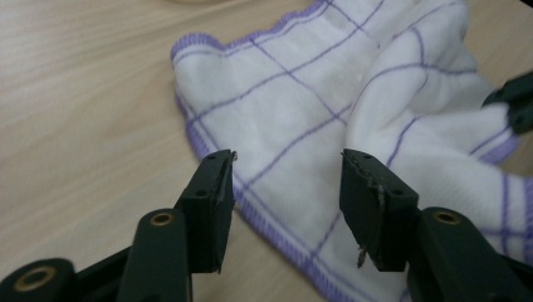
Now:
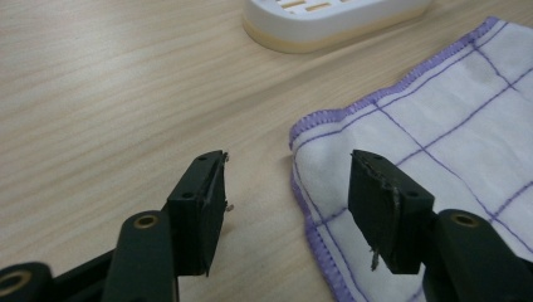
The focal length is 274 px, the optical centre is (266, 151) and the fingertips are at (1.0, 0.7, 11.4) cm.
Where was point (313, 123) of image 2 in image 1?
[195, 43]
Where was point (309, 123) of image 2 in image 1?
[191, 43]
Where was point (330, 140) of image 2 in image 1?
[209, 59]
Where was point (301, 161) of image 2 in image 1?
[178, 70]
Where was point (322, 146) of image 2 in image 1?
[200, 61]
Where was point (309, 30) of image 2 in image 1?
out of view
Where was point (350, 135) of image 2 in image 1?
[229, 62]
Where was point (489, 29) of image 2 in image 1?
out of view
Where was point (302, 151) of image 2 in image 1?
[180, 62]
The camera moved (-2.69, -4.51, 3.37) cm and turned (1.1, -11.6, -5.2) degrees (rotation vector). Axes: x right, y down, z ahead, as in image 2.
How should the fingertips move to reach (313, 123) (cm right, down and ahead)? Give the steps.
In image 1: (195, 43)
Lens distortion: small
Without the rotation = (195, 43) rotated by (-1.1, 11.6, 5.2) degrees = (262, 49)
Shift in y = 49 − 123 = -74 px
Pixels from centre = 49 − 151 = -102 px
Depth = (focal length × move down − pixels from centre × move ahead) / shift = (274 × (-4.51) − (-102) × 3.37) / (-74) = (-1235.74 − (-343.74)) / (-74) = -892 / (-74) = 12.1 cm
Right of the camera = (x − centre x) × depth / focal length = (313 − 266) × 12.1 / 274 = 2.1 cm
Down from the camera = (y − centre y) × depth / focal length = (123 − 151) × 12.1 / 274 = -1.2 cm
From the fingertips = (right, down, depth) − fingertips = (2.1, -1.2, 12.1) − (1.0, 0.7, 11.4) = (1.1, -1.9, 0.7) cm
Would closing now pinch that exact spot? maybe
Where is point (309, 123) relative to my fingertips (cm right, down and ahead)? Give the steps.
In image 1: (191, 43)
Lens distortion: small
Without the rotation = (191, 43) rotated by (-1.1, 11.6, 5.2) degrees = (258, 49)
Shift in y = 49 − 123 = -74 px
Pixels from centre = 49 − 151 = -102 px
Depth = (focal length × move down − pixels from centre × move ahead) / shift = (274 × (-4.51) − (-102) × 3.37) / (-74) = (-1235.74 − (-343.74)) / (-74) = -892 / (-74) = 12.1 cm
Right of the camera = (x − centre x) × depth / focal length = (309 − 266) × 12.1 / 274 = 1.9 cm
Down from the camera = (y − centre y) × depth / focal length = (123 − 151) × 12.1 / 274 = -1.2 cm
From the fingertips = (right, down, depth) − fingertips = (1.9, -1.2, 12.1) − (1.0, 0.7, 11.4) = (0.9, -1.9, 0.7) cm
Would closing now pinch that exact spot? maybe
